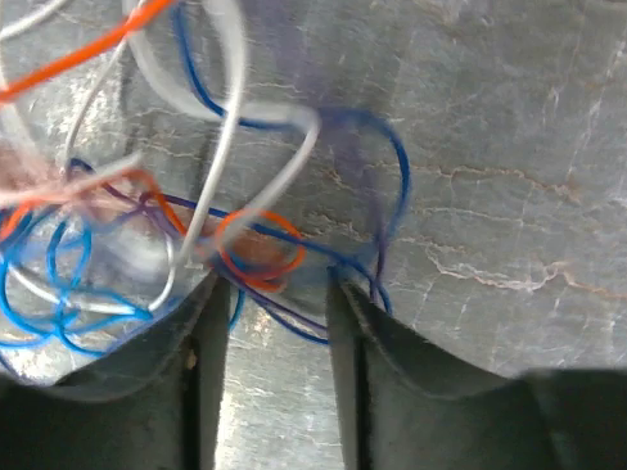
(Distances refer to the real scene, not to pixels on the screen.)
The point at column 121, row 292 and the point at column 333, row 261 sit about 66 mm from each other.
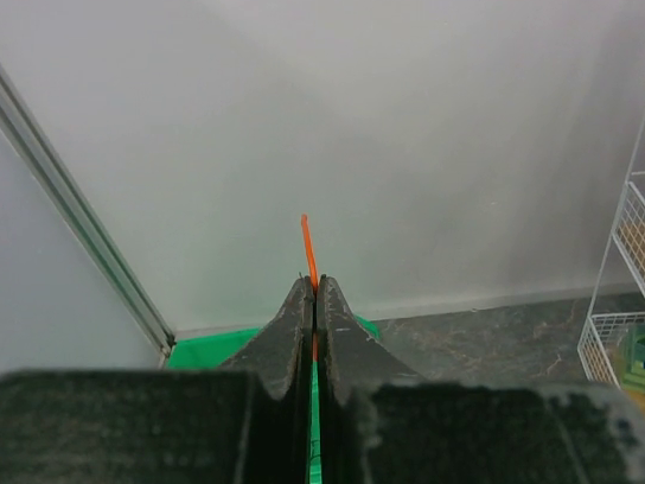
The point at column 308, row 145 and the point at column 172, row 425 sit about 610 mm from each other.
